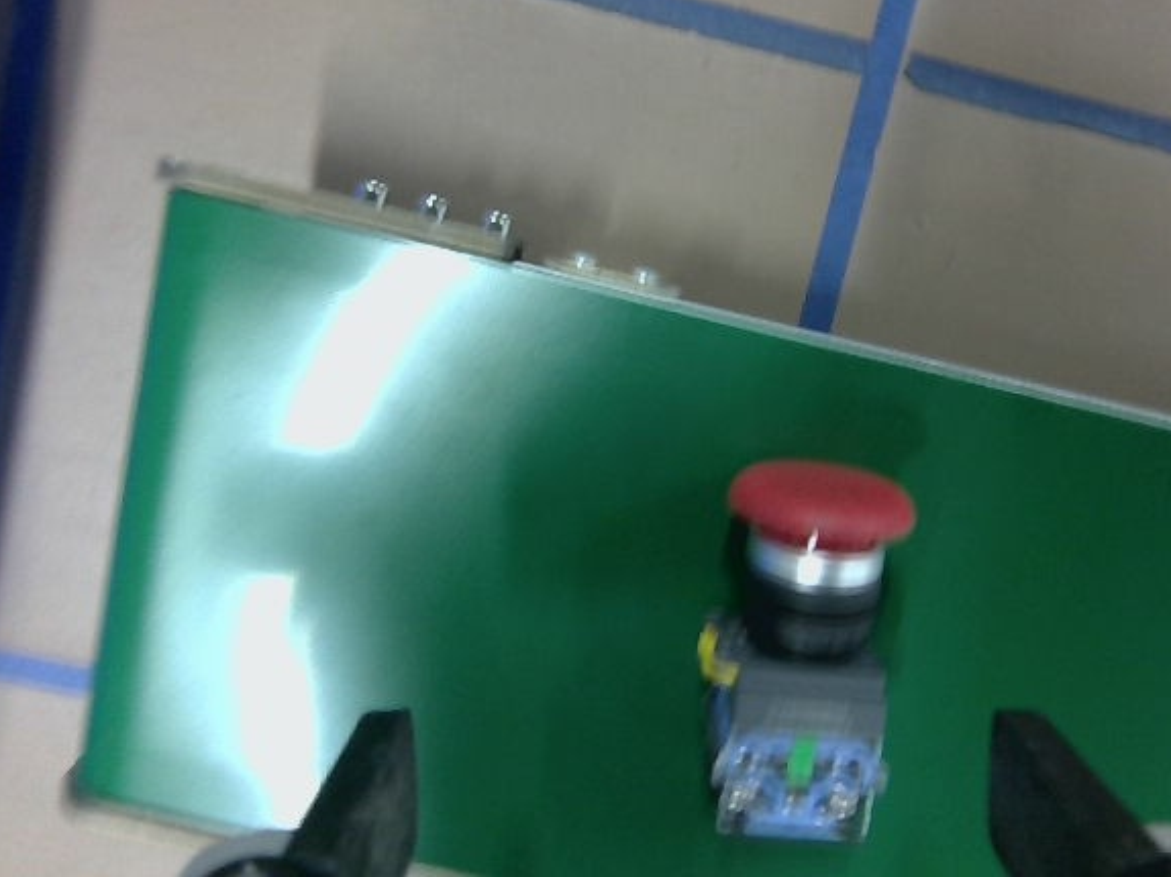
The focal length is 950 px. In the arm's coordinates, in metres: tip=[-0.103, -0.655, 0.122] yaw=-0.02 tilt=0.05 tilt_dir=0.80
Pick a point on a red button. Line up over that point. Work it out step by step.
Red button: pixel (788, 498)
Spot straight below the gripper: (682, 610)
Offset right in the picture ~ 0.023 m
Offset up in the picture ~ 0.028 m
Picture right, in the arm's axes = (cos(yaw), sin(yaw)) = (cos(-0.02), sin(-0.02)) = (1.000, -0.020)
Picture up, in the arm's axes = (-sin(yaw), cos(yaw)) = (0.020, 1.000)
Move = offset right * picture right + offset up * picture up = 0.023 * (1.000, -0.020) + 0.028 * (0.020, 1.000) = (0.024, 0.028) m
Target = tip + move = (-0.103, -0.655) + (0.024, 0.028) = (-0.079, -0.627) m
Distance to move = sqrt(0.024**2 + 0.028**2) = 0.037 m
Lined up before the move (within 0.02 m)? 0.037 >= 0.02, so no
